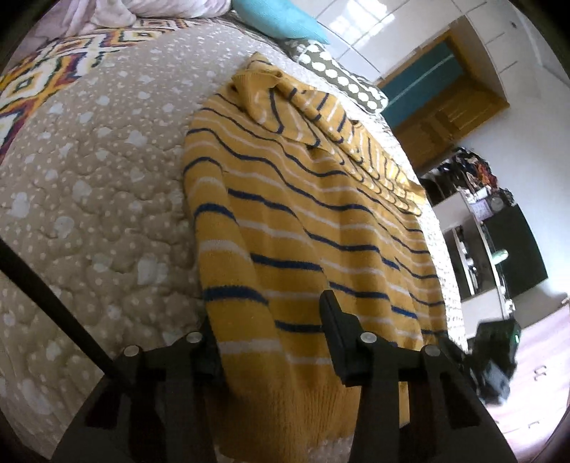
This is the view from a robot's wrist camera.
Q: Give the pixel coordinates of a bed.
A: (99, 199)
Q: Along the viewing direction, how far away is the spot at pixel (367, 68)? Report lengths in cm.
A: roughly 158.4 cm
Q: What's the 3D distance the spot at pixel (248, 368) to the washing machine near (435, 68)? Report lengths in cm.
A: no washing machine visible
